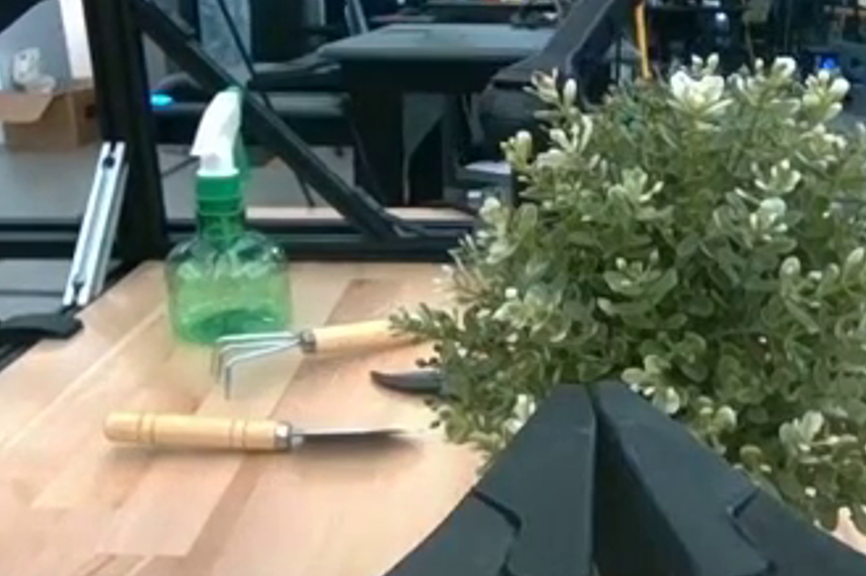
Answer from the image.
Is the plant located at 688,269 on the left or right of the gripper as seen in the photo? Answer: right
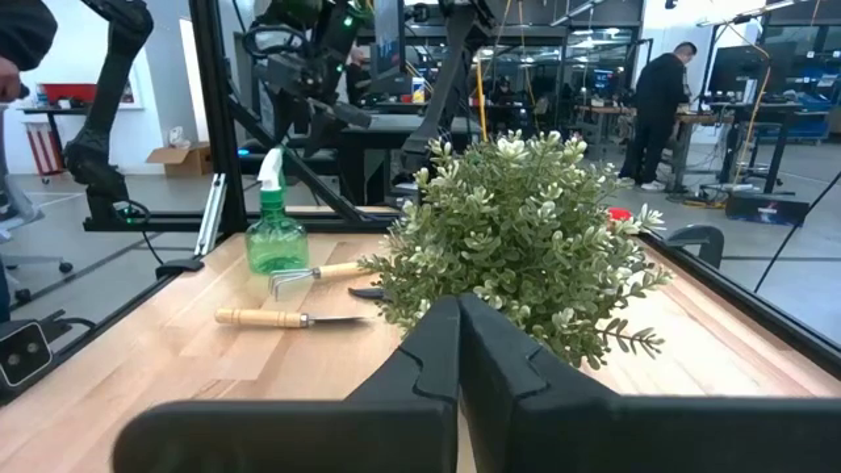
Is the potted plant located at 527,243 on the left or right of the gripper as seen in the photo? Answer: right
